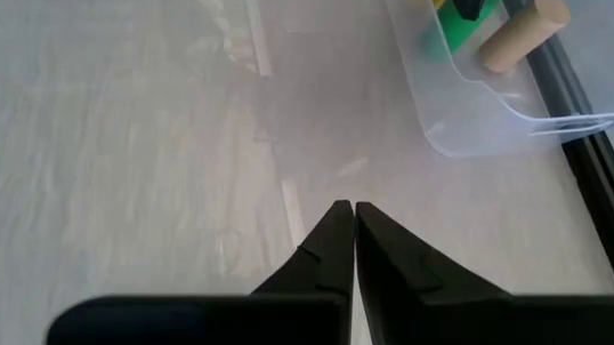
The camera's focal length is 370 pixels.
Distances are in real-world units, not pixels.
[INFO] point-to-point distance point (404,202)–point (397,215): 1 cm
[INFO] point-to-point distance point (299,293)–point (571,162): 32 cm
[INFO] which nearer point (299,293) vs point (571,162): point (299,293)
[INFO] point (397,215) distance from lens: 25 cm
